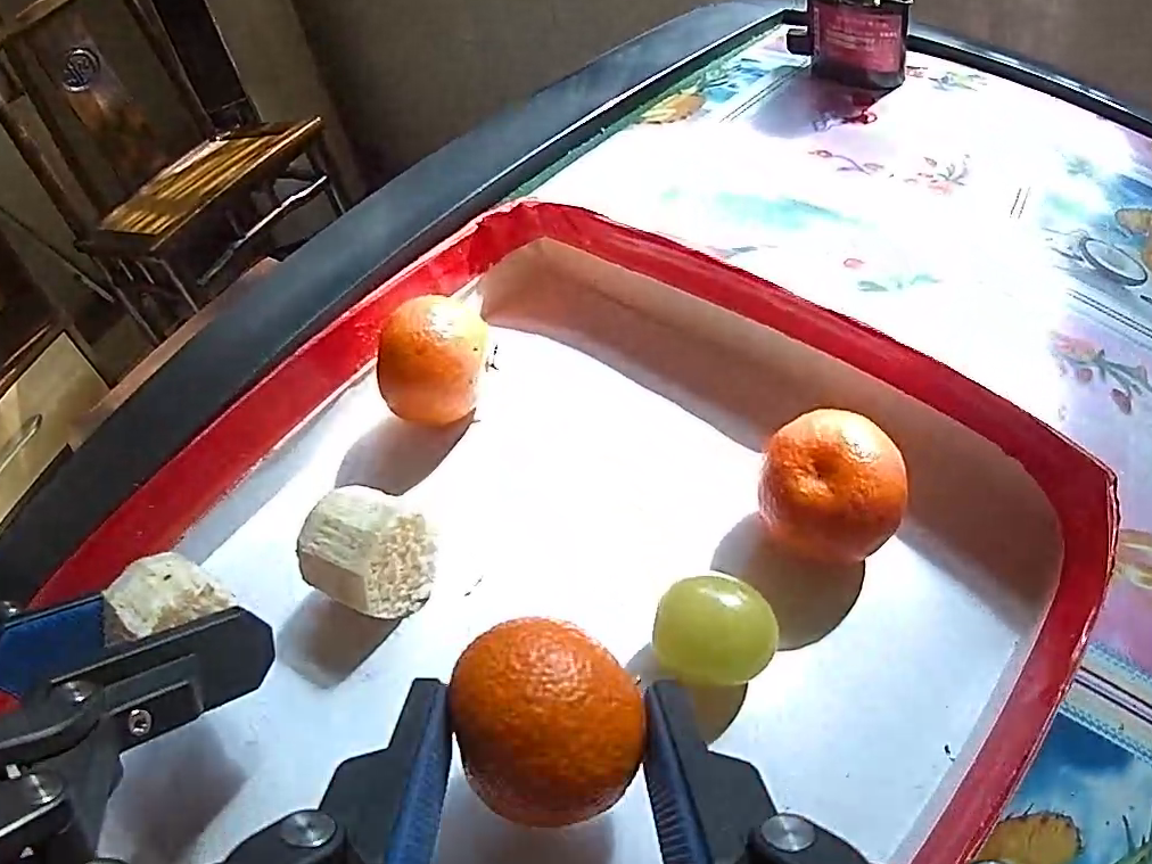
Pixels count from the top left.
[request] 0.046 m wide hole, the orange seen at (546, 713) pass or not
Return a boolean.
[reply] true
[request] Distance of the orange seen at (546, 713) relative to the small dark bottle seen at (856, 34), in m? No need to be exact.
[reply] 0.38
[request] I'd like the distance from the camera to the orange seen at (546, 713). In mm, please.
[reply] 105
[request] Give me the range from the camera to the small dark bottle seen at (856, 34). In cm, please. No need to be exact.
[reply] 28
